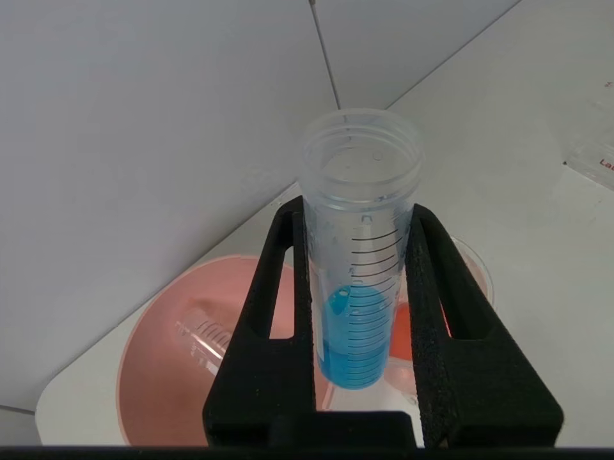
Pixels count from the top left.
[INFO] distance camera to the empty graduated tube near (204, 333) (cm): 31.2
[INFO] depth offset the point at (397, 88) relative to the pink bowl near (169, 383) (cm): 13.2
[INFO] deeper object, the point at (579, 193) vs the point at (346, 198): point at (579, 193)
